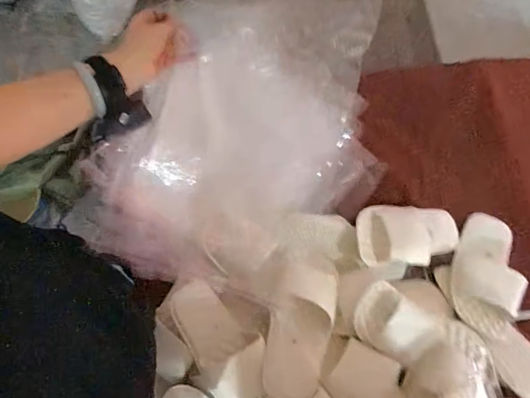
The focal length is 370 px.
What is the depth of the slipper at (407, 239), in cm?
66.3
